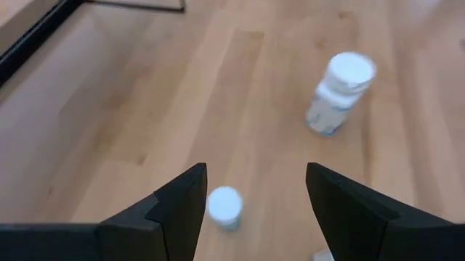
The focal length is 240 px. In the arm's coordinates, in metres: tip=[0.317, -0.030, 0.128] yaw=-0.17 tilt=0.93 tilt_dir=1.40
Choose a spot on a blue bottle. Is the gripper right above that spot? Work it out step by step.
Blue bottle: pixel (224, 206)
Spot straight below the gripper: (245, 230)
Error right in the picture ≈ -0.018 m
Error up in the picture ≈ 0.005 m
Picture right, in the arm's axes = (cos(yaw), sin(yaw)) = (cos(-0.17), sin(-0.17)) = (0.986, -0.169)
Picture up, in the arm's axes = (-sin(yaw), cos(yaw)) = (0.169, 0.986)
Move = error right · picture right + error up · picture up = -0.018 · (0.986, -0.169) + 0.005 · (0.169, 0.986) = (-0.017, 0.008) m
Target = tip + move = (0.317, -0.030) + (-0.017, 0.008) = (0.300, -0.022) m
Length of the move = √((-0.017)² + 0.008²) = 0.019 m
Lined up (within 0.02 m)? 0.019 < 0.02, so yes
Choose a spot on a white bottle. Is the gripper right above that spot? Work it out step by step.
White bottle: pixel (339, 92)
Spot straight below the gripper: (245, 230)
Error right in the picture ≈ 0.085 m
Error up in the picture ≈ 0.103 m
Picture right, in the arm's axes = (cos(yaw), sin(yaw)) = (cos(-0.17), sin(-0.17)) = (0.986, -0.169)
Picture up, in the arm's axes = (-sin(yaw), cos(yaw)) = (0.169, 0.986)
Move = error right · picture right + error up · picture up = 0.085 · (0.986, -0.169) + 0.103 · (0.169, 0.986) = (0.101, 0.087) m
Target = tip + move = (0.317, -0.030) + (0.101, 0.087) = (0.418, 0.057) m
Length of the move = √(0.101² + 0.087²) = 0.133 m
Lined up (within 0.02 m)? 0.133 ≥ 0.02, so no
